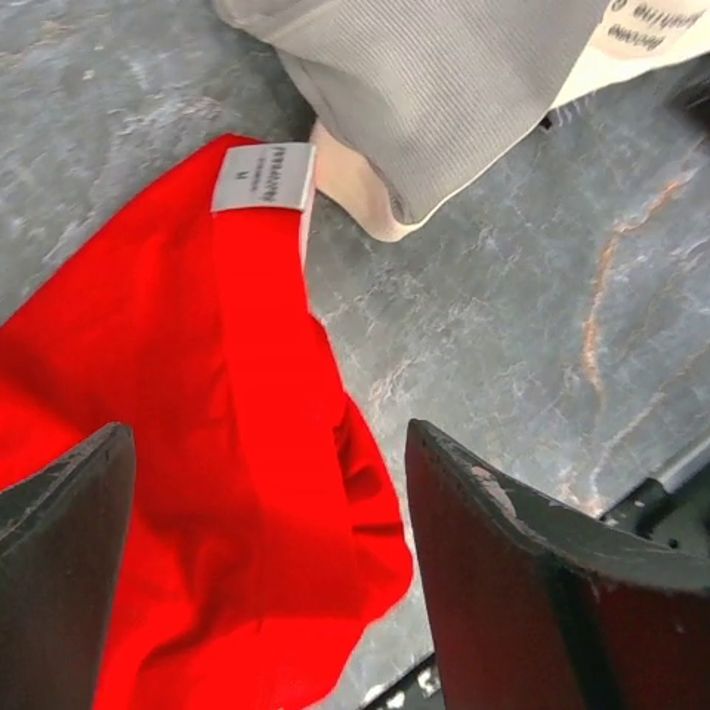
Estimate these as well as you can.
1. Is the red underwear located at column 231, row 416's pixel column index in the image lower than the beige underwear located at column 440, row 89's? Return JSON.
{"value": "yes"}
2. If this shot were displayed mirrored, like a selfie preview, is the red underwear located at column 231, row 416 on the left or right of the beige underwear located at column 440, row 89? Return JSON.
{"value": "right"}
